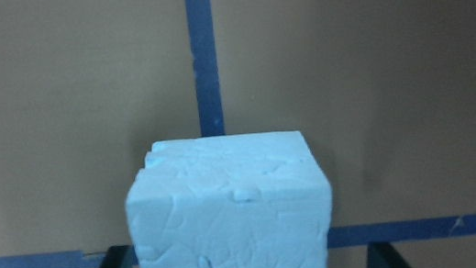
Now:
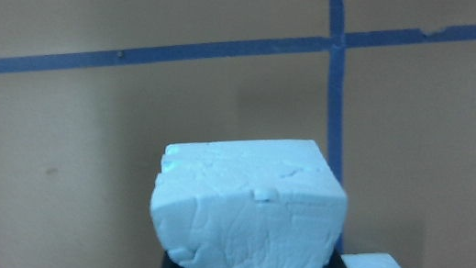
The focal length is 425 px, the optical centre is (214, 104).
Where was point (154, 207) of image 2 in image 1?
moved
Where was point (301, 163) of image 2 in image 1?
moved
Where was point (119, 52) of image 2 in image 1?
[455, 220]
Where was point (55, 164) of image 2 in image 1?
out of view
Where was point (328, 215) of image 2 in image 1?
moved
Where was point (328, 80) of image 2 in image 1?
out of view
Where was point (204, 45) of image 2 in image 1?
out of view
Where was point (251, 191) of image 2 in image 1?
moved
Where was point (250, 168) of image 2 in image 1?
moved
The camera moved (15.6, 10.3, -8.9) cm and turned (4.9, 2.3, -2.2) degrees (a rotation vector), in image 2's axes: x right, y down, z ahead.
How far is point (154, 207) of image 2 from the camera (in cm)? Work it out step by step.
Match in image 1: it moved, so can't triangulate
Depth by eye ≈ 12.8 cm
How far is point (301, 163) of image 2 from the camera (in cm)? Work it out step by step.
Match in image 1: it moved, so can't triangulate
Depth by eye ≈ 14.7 cm
